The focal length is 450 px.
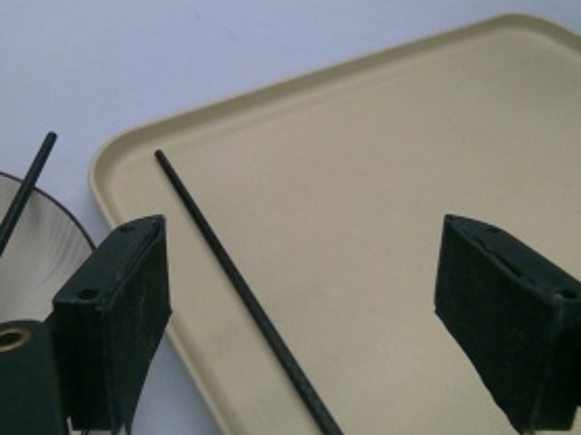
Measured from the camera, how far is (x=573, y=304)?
69 mm

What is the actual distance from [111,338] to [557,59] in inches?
15.60

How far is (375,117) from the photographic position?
0.931 feet

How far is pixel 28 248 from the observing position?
17.9 cm

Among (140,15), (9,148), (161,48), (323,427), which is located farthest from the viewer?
(140,15)

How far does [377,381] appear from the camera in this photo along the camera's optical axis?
0.17 m

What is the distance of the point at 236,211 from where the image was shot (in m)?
0.22

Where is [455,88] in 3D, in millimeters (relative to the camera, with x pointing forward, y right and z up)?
(315, 111, 87)

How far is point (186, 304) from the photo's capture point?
184 millimetres

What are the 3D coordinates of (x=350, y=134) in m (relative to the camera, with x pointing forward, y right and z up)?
(0.270, 0.035, 0.049)

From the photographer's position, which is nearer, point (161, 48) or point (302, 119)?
point (302, 119)

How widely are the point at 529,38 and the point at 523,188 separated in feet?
0.61

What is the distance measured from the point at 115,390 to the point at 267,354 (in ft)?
0.36

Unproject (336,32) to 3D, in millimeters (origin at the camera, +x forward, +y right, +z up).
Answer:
(351, 35, 142)

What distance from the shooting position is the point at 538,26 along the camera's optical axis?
377 mm

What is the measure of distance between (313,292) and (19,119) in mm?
193

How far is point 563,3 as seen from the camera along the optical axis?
43.2 centimetres

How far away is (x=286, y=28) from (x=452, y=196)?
0.624 ft

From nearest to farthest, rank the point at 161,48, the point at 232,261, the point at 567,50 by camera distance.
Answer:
the point at 232,261
the point at 161,48
the point at 567,50

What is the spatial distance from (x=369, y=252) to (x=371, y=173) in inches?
2.13

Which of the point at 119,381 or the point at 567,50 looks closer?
the point at 119,381

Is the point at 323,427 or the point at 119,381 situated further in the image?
the point at 323,427

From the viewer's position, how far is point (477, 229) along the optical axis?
9.3 centimetres
